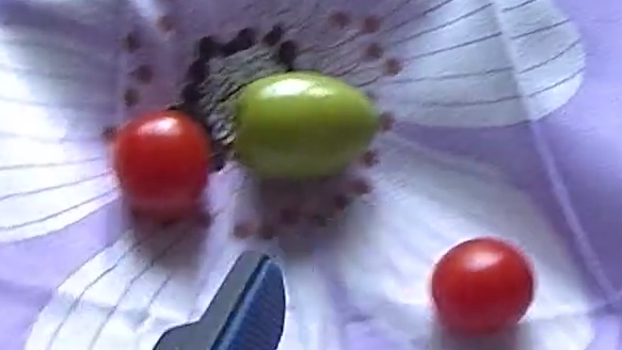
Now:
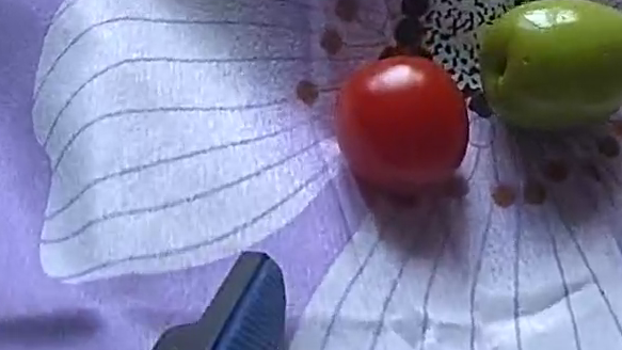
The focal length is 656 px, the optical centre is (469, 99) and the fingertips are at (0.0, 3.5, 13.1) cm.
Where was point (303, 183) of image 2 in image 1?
[87, 199]
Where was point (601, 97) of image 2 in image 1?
[326, 157]
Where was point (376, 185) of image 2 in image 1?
[137, 208]
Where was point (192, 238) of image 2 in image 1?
out of view
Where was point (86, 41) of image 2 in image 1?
out of view
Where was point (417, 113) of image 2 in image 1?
[167, 157]
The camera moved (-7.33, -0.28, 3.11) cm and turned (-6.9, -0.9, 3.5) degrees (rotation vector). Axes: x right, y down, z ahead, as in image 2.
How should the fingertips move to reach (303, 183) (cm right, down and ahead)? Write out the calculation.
In image 1: (87, 199)
Lens distortion: too large to triangulate
Depth by eye ≈ 14.6 cm
Right of the camera = (x - centre x) * depth / focal length = (303 - 469) * 14.6 / 656 = -3.7 cm
Down from the camera = (y - centre y) * depth / focal length = (183 - 99) * 14.6 / 656 = 1.9 cm
From the fingertips = (right, down, depth) - fingertips = (-3.7, 1.9, 14.6) - (0.0, 3.5, 13.1) = (-3.7, -1.6, 1.5) cm
Between the fingers? no
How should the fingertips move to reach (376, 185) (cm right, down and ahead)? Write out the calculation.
In image 1: (137, 208)
Lens distortion: too large to triangulate
Depth by eye ≈ 14.6 cm
Right of the camera = (x - centre x) * depth / focal length = (376 - 469) * 14.6 / 656 = -2.1 cm
Down from the camera = (y - centre y) * depth / focal length = (185 - 99) * 14.6 / 656 = 1.9 cm
From the fingertips = (right, down, depth) - fingertips = (-2.1, 1.9, 14.6) - (0.0, 3.5, 13.1) = (-2.1, -1.6, 1.5) cm
Between the fingers? no
